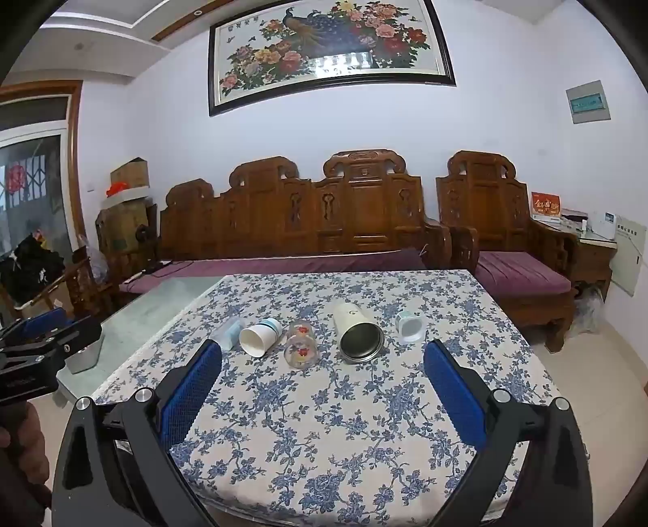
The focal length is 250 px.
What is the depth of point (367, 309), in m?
0.671
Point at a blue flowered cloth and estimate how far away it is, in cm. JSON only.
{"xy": [336, 442], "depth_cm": 30.6}
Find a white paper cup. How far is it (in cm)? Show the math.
Position in the image: (257, 339)
Edge pixels: (250, 326), (271, 346)
Apparent size = √((271 - 250)² + (346 - 326)²) = 29 px
True size ≈ 6.1 cm
Depth = focal length × true size / apparent size = 250 × 6.1 / 29 = 52.6 cm
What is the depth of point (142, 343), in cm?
57.1
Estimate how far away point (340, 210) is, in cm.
154.9
